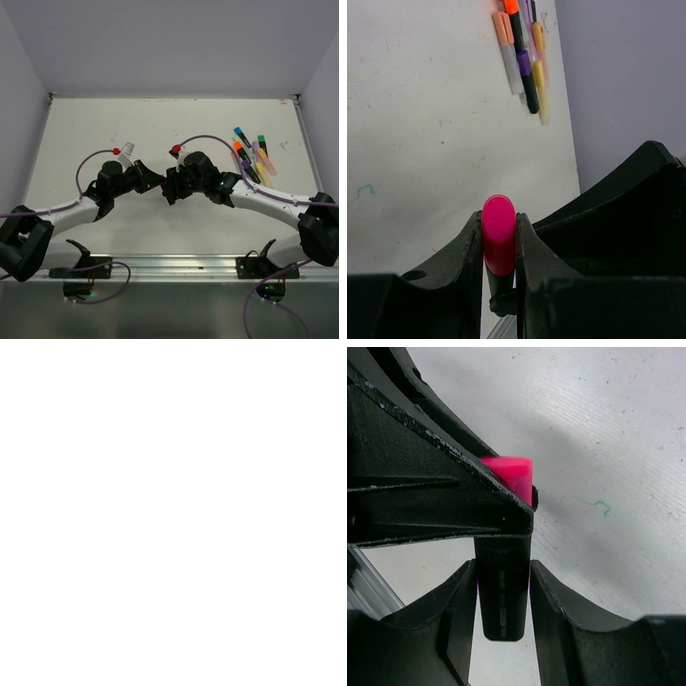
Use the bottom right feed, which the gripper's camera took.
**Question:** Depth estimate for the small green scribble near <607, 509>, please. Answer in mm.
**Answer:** 235 mm

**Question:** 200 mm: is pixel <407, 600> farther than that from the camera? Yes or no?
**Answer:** yes

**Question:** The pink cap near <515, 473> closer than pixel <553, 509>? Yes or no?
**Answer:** yes

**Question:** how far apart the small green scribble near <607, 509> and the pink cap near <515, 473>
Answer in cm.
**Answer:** 14.5 cm

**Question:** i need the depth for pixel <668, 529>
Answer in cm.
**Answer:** 21.8 cm

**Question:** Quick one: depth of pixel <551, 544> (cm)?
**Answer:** 25.3 cm

